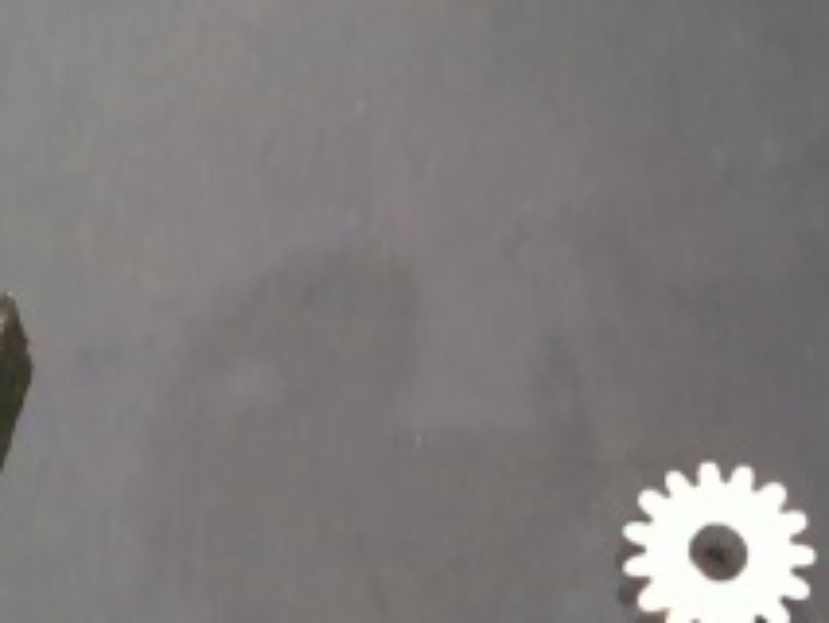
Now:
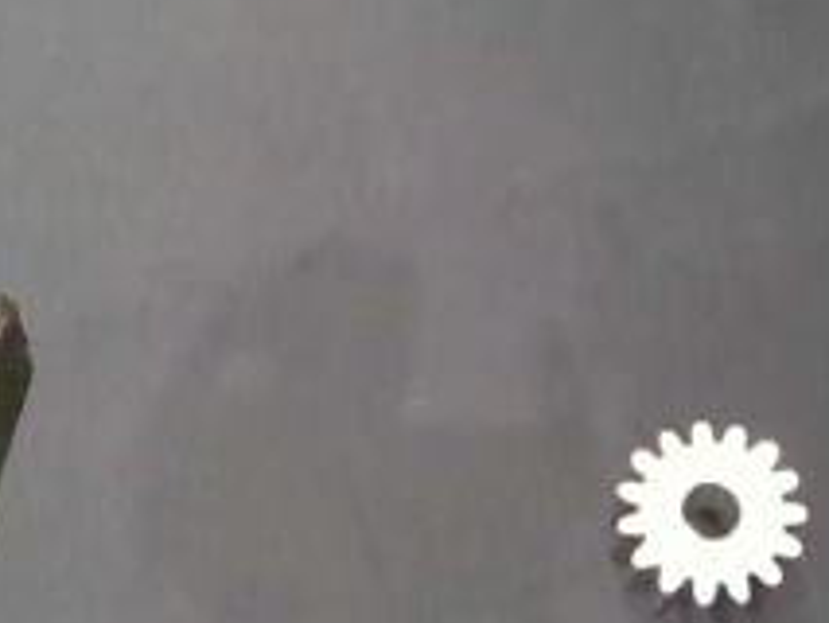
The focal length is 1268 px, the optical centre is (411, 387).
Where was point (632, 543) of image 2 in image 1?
[638, 583]
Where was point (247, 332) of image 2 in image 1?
[252, 366]
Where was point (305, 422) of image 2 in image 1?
[310, 457]
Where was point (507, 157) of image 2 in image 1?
[514, 190]
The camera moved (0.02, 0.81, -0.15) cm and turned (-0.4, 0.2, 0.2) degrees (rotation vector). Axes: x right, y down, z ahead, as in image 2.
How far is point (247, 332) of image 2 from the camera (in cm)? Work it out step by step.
In image 1: (252, 366)
Lens distortion: small
With the camera's turn undone = (252, 366) rotated by (0.4, -0.2, -0.2) degrees = (247, 358)
Shift in y = 358 - 332 = 26 px
Pixels from centre = 358 - 387 = -29 px
Depth = (focal length * move down - pixels from centre * move ahead) / shift = (1268 * 0.81 - (-29) * (-0.15)) / 26 = (1027.08 - 4.35) / 26 = 1022.73 / 26 = 39.3 cm
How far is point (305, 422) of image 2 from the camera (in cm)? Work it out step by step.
In image 1: (310, 457)
Lens distortion: small
With the camera's turn undone = (310, 457) rotated by (0.4, -0.2, -0.2) degrees = (306, 449)
Shift in y = 449 - 422 = 27 px
Pixels from centre = 449 - 387 = 62 px
Depth = (focal length * move down - pixels from centre * move ahead) / shift = (1268 * 0.81 - 62 * (-0.15)) / 27 = (1027.08 - (-9.3)) / 27 = 1036.38 / 27 = 38.4 cm
